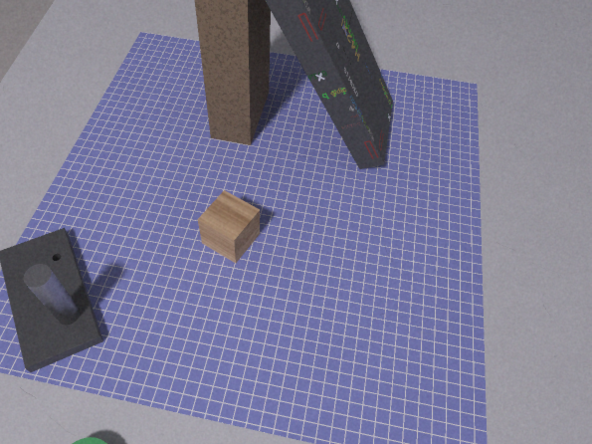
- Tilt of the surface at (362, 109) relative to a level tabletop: 59°
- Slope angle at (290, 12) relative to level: 90°
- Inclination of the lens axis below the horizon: 55°
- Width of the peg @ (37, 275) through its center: 1.7 centimetres
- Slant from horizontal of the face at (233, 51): 90°
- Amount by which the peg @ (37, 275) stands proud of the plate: 5.8 centimetres
